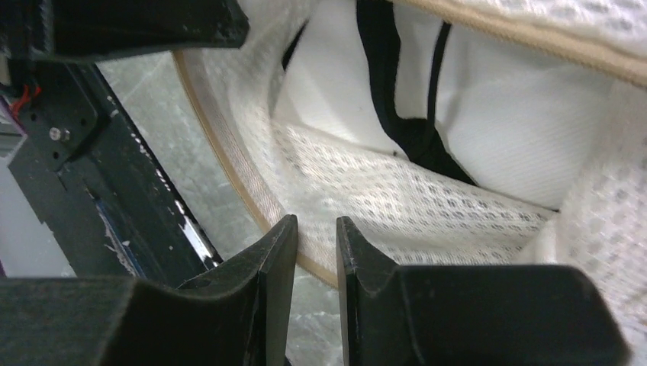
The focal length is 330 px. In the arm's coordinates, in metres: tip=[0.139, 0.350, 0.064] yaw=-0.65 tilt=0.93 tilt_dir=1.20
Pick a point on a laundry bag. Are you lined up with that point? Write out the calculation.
Laundry bag: pixel (436, 118)
Where the gripper would land if lowered straight down: (319, 222)
Gap right in the picture: about 0.050 m
Gap up in the picture: about 0.050 m
Picture right, in the arm's axes = (cos(yaw), sin(yaw)) = (cos(-0.65), sin(-0.65)) = (0.796, -0.605)
Picture up, in the arm's axes = (-sin(yaw), cos(yaw)) = (0.605, 0.796)
Move = gap right * picture right + gap up * picture up = 0.050 * (0.796, -0.605) + 0.050 * (0.605, 0.796) = (0.070, 0.010) m
New position = tip + move = (0.139, 0.350) + (0.070, 0.010) = (0.209, 0.360) m
Length of the move = sqrt(0.070^2 + 0.010^2) = 0.071 m
Lined up (within 0.02 m)? 0.071 >= 0.02, so no
